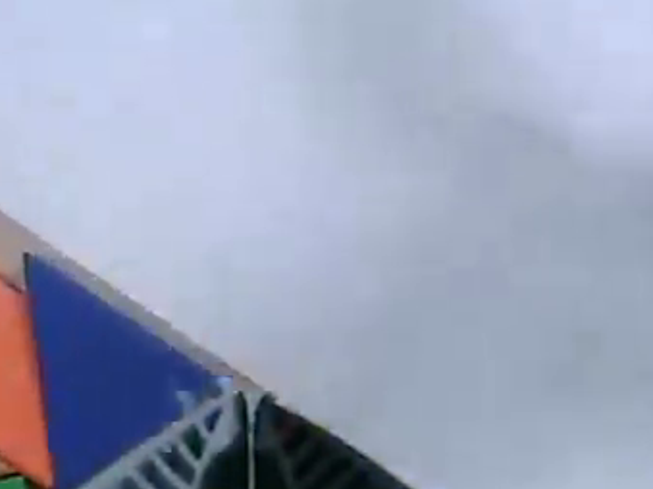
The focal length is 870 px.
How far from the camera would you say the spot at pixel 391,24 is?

about 165 millimetres

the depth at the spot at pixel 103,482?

about 105 millimetres

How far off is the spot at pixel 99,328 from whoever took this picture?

about 150 millimetres

